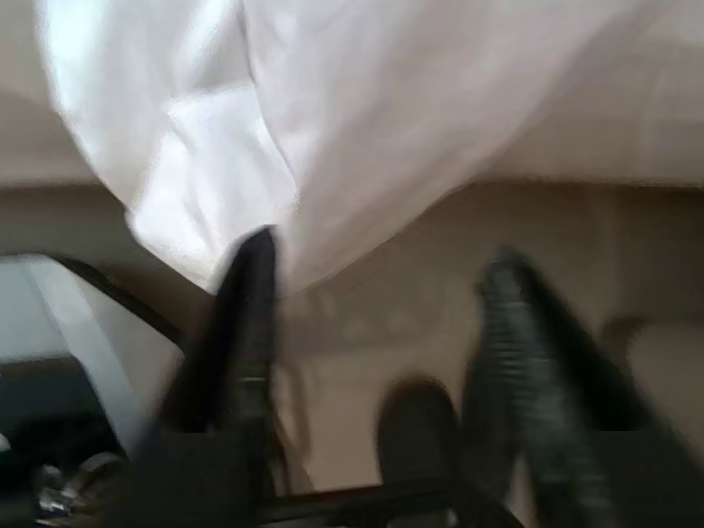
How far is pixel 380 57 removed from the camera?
0.16 metres

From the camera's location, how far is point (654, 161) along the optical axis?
0.39 m

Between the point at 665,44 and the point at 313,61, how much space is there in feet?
0.68

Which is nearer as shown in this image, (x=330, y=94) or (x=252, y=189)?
(x=330, y=94)

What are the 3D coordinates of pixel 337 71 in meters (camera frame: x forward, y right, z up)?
(0.159, -0.004, 0.051)

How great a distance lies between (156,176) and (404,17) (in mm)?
130

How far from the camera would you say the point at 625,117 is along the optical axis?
1.089 feet

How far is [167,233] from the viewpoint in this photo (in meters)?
0.24

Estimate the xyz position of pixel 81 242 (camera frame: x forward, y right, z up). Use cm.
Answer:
(65.1, -30.1, 2.3)

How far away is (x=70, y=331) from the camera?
563 millimetres

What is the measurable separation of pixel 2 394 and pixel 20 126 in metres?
0.34

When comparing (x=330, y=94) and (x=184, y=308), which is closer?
(x=330, y=94)

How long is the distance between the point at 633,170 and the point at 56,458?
1.881 ft

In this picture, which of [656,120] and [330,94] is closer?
[330,94]

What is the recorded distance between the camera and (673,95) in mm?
315

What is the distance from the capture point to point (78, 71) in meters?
0.23

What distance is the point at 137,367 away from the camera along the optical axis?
22.78 inches
